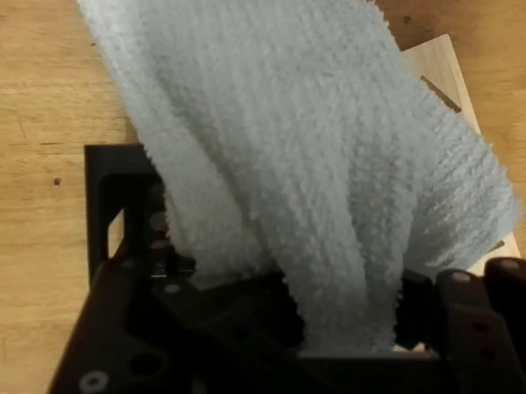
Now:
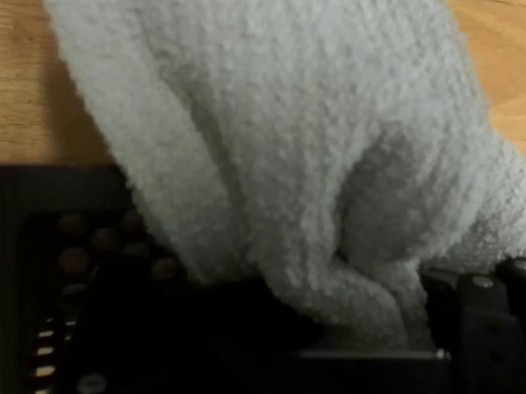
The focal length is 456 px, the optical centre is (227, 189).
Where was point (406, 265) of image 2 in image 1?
moved
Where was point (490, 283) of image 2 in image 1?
on the gripper
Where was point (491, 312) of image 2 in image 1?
on the gripper
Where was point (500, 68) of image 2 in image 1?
out of view
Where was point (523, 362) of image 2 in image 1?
on the gripper
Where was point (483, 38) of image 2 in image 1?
out of view
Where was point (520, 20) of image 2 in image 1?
out of view
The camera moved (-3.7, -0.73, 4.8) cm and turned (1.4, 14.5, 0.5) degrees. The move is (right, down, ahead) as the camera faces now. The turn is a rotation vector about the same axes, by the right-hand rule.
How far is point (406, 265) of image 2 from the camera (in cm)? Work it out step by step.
Match in image 1: it moved, so can't triangulate
Depth by eye ~ 11.9 cm
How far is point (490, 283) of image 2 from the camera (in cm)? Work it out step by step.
Match in image 1: it moves with the camera, so can't triangulate
Depth by eye ~ 11.4 cm
